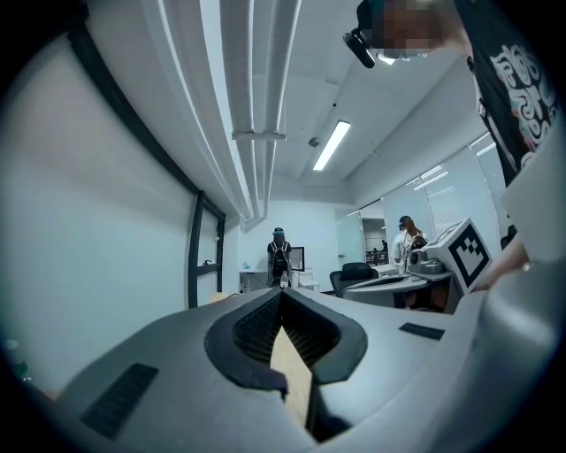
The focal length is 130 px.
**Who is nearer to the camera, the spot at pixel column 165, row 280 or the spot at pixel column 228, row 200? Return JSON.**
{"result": "spot at pixel column 165, row 280"}

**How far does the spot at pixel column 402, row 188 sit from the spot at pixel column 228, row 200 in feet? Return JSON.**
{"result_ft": 11.4}

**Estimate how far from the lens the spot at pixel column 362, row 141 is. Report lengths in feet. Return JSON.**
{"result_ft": 8.3}

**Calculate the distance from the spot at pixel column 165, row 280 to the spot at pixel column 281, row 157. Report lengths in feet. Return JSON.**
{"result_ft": 10.7}

